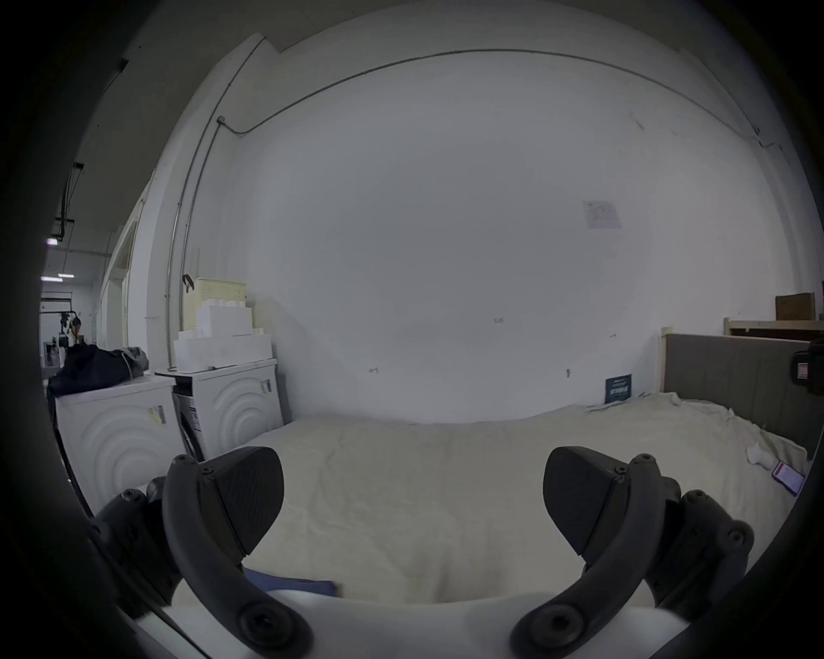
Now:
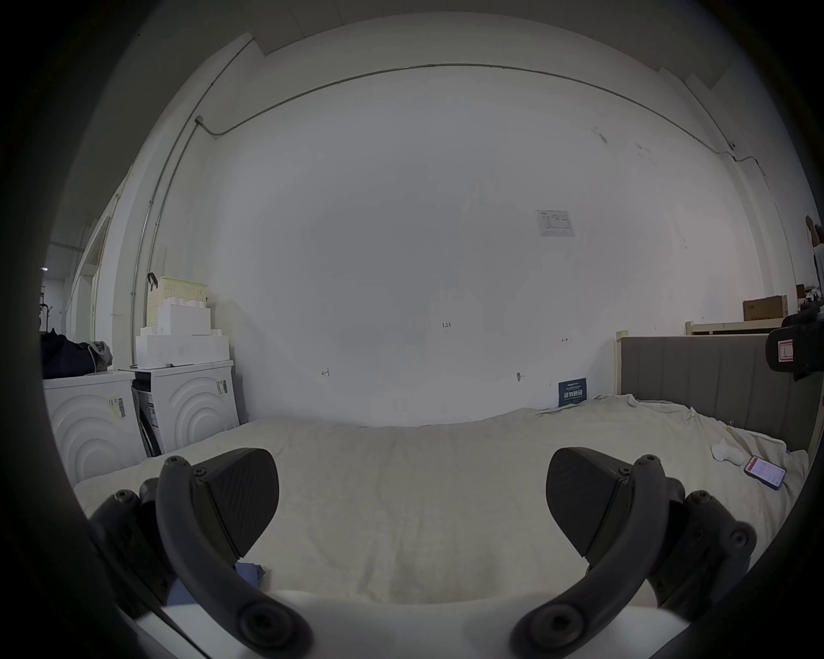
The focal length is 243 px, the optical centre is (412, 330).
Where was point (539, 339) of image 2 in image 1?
[589, 334]
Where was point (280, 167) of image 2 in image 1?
[314, 162]
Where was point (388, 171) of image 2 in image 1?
[430, 162]
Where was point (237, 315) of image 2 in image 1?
[279, 313]
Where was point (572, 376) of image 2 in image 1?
[618, 372]
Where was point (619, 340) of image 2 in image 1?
[664, 337]
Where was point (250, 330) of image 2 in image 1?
[293, 327]
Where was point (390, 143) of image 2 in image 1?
[428, 133]
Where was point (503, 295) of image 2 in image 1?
[554, 290]
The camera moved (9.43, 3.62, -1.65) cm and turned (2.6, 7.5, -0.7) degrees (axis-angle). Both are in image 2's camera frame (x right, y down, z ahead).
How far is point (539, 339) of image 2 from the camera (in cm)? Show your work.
In image 1: (589, 334)
Lens distortion: too large to triangulate
Depth ≈ 110.8 cm
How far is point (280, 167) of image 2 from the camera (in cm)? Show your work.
In image 1: (314, 162)
Lens distortion: too large to triangulate
Depth ≈ 130.7 cm
